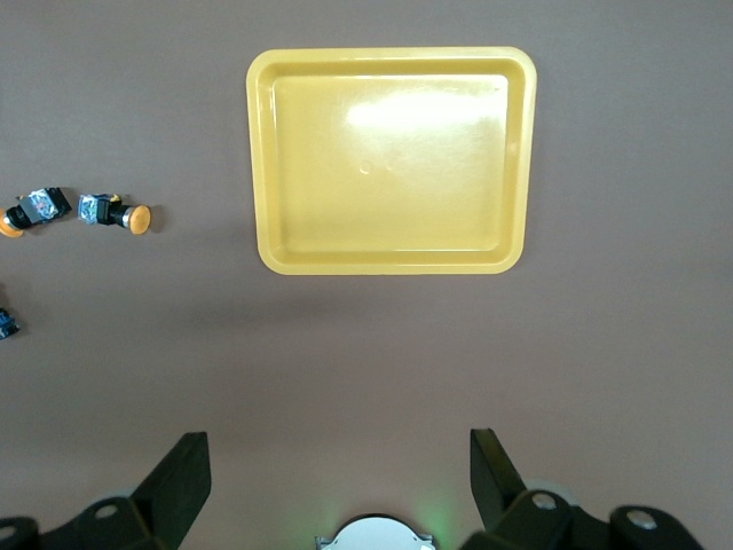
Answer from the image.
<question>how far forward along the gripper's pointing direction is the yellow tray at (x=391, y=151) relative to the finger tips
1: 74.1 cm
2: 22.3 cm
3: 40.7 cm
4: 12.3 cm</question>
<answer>3</answer>
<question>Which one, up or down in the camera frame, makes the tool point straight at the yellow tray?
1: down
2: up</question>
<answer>2</answer>
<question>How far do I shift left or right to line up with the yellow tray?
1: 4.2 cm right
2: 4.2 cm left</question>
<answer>1</answer>
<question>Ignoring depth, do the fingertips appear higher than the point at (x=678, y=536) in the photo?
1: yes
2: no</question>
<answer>1</answer>
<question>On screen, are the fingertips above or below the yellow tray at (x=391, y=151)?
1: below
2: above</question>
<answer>1</answer>
